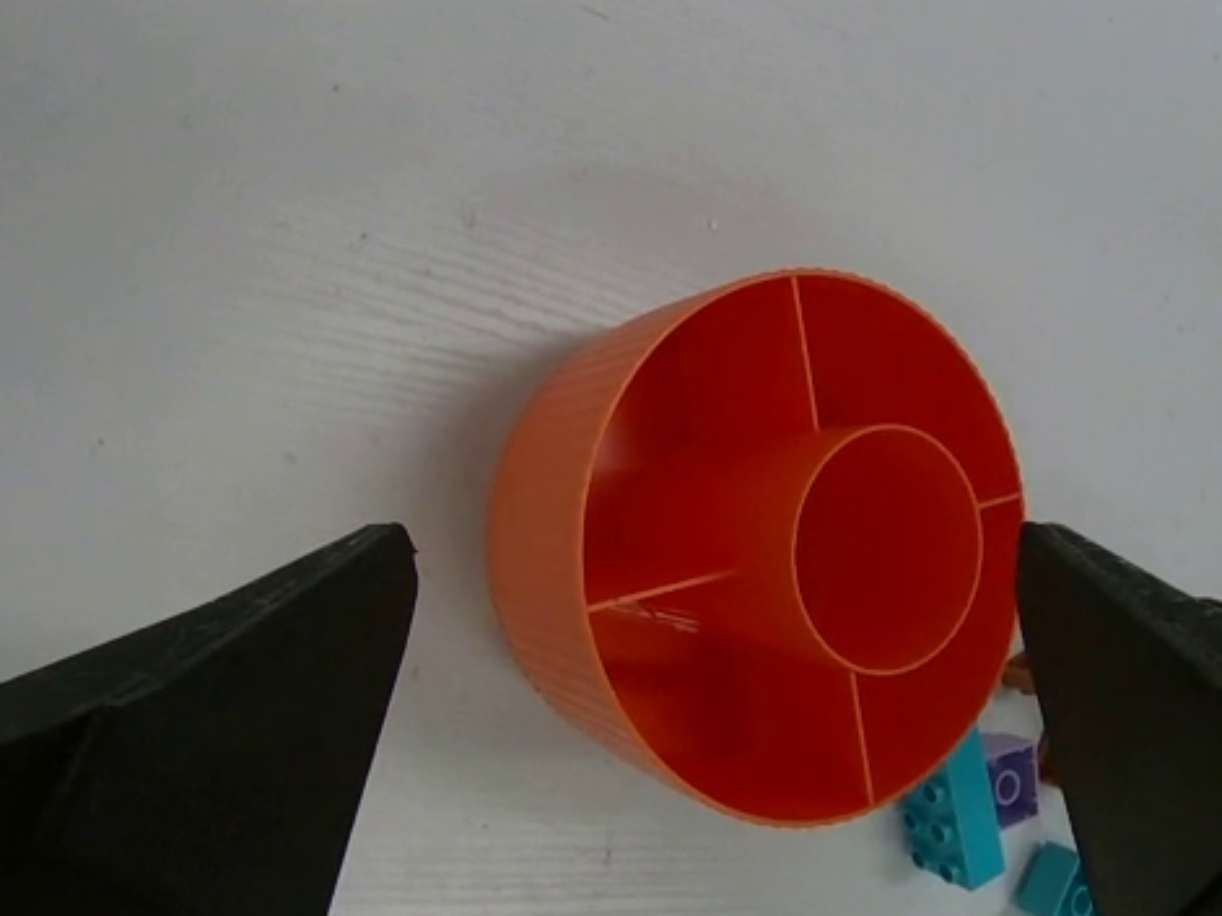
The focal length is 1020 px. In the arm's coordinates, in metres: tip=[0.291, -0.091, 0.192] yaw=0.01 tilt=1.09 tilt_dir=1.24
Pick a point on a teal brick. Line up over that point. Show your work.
Teal brick: at (950, 816)
Spot straight below the gripper: (404, 543)
Offset right in the image ≈ 0.196 m
Offset up in the image ≈ -0.104 m
Image right, in the arm's axes = (cos(yaw), sin(yaw)) = (cos(0.01), sin(0.01)) = (1.000, 0.010)
Image up, in the arm's axes = (-sin(yaw), cos(yaw)) = (-0.010, 1.000)
Move = offset right × image right + offset up × image up = 0.196 × (1.000, 0.010) + (-0.104) × (-0.010, 1.000) = (0.197, -0.102) m
New position = tip + move = (0.291, -0.091) + (0.197, -0.102) = (0.488, -0.193) m
Distance to move = √(0.197² + (-0.102)²) = 0.222 m
Lined up to begin with (within 0.02 m)? 0.222 ≥ 0.02, so no
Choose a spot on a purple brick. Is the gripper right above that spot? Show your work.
Purple brick: at (1013, 759)
Spot straight below the gripper: (404, 543)
Offset right in the image ≈ 0.237 m
Offset up in the image ≈ -0.089 m
Image right, in the arm's axes = (cos(yaw), sin(yaw)) = (cos(0.01), sin(0.01)) = (1.000, 0.010)
Image up, in the arm's axes = (-sin(yaw), cos(yaw)) = (-0.010, 1.000)
Move = offset right × image right + offset up × image up = 0.237 × (1.000, 0.010) + (-0.089) × (-0.010, 1.000) = (0.238, -0.087) m
New position = tip + move = (0.291, -0.091) + (0.238, -0.087) = (0.529, -0.178) m
Distance to move = √(0.238² + (-0.087)²) = 0.253 m
Lined up (within 0.02 m)? 0.253 ≥ 0.02, so no
